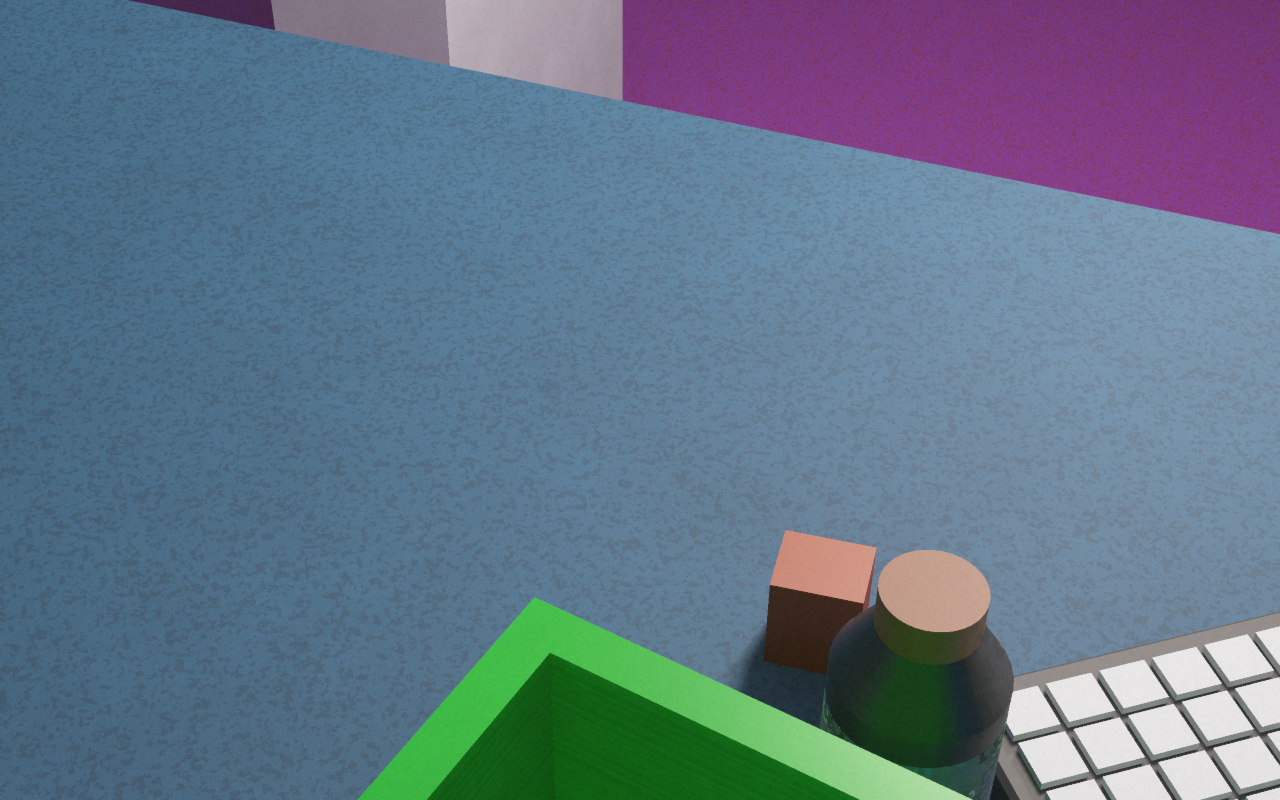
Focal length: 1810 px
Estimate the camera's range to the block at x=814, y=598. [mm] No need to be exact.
Looks like 579 mm.

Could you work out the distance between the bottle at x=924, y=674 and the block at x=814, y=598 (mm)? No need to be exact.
Close to 98 mm.

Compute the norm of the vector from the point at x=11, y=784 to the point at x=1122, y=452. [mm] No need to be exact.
They're about 410 mm apart.

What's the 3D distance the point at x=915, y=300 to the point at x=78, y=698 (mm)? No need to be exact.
It's about 367 mm.

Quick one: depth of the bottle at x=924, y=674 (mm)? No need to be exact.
I'd estimate 484 mm.

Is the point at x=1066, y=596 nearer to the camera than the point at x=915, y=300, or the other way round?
Looks like the point at x=1066, y=596.

